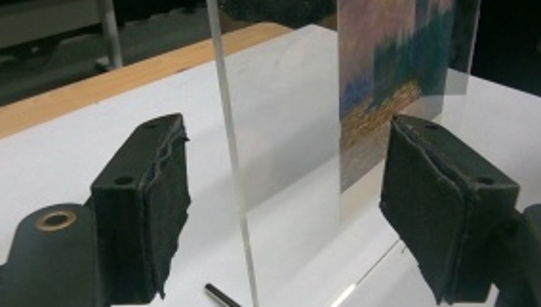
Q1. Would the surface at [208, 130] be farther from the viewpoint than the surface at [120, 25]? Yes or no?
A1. No

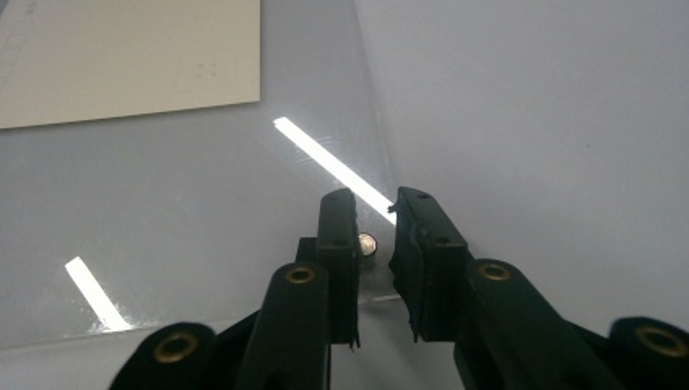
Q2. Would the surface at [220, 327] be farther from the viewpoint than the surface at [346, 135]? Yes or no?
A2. No

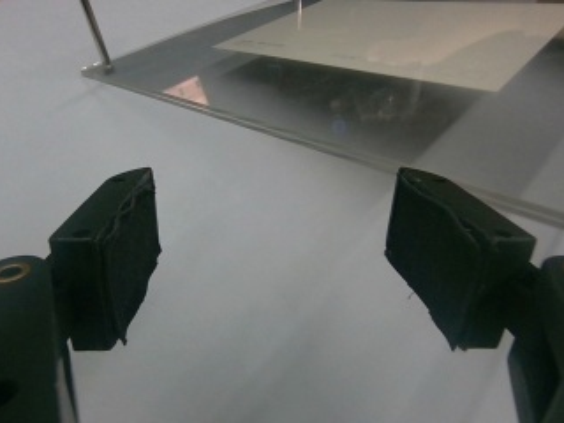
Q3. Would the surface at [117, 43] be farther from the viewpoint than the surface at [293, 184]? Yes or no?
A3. Yes

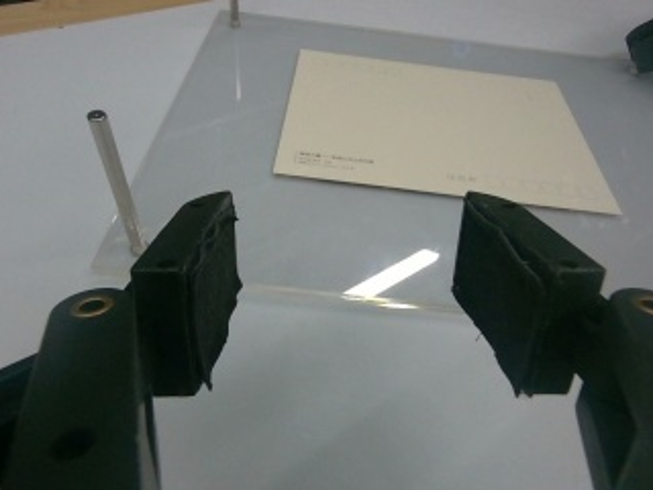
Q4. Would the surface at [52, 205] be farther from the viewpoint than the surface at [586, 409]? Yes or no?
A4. Yes

